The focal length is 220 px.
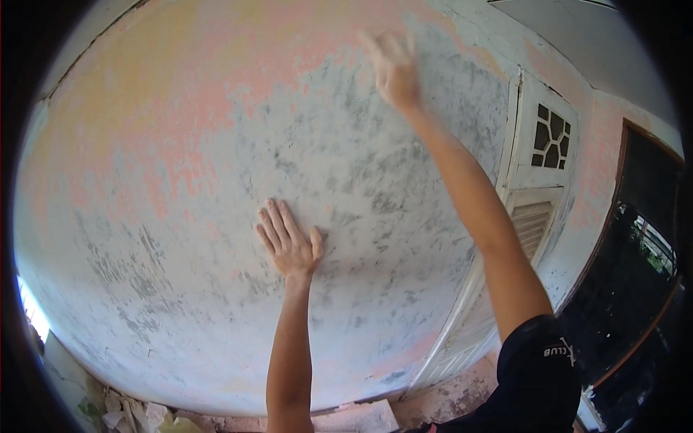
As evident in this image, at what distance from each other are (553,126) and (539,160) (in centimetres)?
17.7

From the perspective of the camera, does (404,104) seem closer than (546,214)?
Yes

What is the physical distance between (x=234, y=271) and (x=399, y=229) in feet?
1.257

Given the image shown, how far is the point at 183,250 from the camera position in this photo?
35.7cm

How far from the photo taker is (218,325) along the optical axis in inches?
19.12

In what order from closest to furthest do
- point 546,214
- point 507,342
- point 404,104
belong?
point 507,342 < point 404,104 < point 546,214

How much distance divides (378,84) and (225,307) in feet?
1.951

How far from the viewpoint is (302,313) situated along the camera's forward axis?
0.382 m

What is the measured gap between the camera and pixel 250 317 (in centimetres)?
50.4

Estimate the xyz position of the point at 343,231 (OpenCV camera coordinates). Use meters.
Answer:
(-0.021, 0.016, 0.463)

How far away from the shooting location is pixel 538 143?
52.2 cm

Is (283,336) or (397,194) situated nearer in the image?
(283,336)

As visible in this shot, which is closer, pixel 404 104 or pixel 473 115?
pixel 404 104

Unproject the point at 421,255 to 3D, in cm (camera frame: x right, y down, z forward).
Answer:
(18.1, 8.5, 57.2)

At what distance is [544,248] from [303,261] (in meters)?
1.325

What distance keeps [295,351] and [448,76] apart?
604mm

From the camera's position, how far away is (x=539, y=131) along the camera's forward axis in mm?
505

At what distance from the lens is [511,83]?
407 mm

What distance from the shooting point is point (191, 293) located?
1.332ft

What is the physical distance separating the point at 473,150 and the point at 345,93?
338 millimetres

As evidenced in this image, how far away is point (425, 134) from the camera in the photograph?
32.0 cm

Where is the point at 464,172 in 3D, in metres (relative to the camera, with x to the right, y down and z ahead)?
(0.165, -0.077, 0.297)

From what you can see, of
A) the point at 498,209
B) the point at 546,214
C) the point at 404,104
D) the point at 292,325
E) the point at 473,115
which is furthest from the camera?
the point at 546,214
